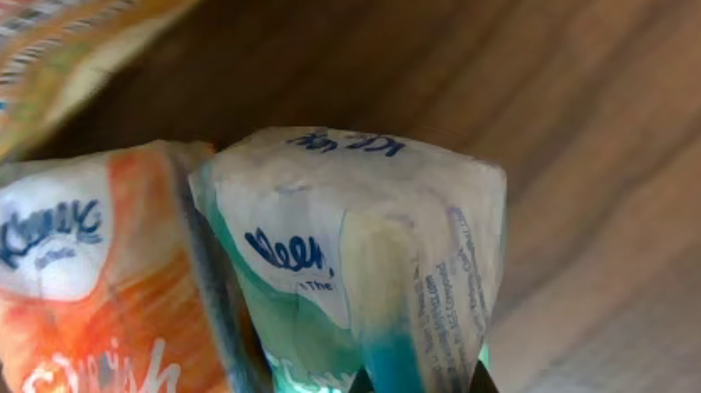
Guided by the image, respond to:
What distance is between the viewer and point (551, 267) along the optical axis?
129 millimetres

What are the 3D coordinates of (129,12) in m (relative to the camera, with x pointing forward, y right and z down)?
(0.111, -0.042, -0.035)

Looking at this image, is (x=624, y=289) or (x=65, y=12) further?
(x=624, y=289)

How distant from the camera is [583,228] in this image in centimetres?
12.7

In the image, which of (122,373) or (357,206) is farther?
(122,373)

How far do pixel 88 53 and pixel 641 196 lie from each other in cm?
12.6

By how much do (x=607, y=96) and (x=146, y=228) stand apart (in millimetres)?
103

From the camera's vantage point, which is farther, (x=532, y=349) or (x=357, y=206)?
(x=532, y=349)

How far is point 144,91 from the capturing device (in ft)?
0.433

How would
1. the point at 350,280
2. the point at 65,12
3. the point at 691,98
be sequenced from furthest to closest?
1. the point at 691,98
2. the point at 65,12
3. the point at 350,280

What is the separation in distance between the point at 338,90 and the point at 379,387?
7.4 cm

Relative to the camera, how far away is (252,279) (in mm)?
100

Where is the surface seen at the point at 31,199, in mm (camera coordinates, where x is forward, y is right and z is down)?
(106, -58, 1)

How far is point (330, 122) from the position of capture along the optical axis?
0.129m

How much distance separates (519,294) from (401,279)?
0.068 m

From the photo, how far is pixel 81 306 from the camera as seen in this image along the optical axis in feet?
0.339

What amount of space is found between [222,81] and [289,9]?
23 millimetres

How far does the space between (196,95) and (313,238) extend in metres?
0.062

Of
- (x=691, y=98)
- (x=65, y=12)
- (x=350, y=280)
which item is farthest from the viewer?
(x=691, y=98)

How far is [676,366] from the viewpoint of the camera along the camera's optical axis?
129 millimetres

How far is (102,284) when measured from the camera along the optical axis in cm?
10.3

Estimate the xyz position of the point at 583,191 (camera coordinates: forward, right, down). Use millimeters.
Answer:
(127, 56, -1)

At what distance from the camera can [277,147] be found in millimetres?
101
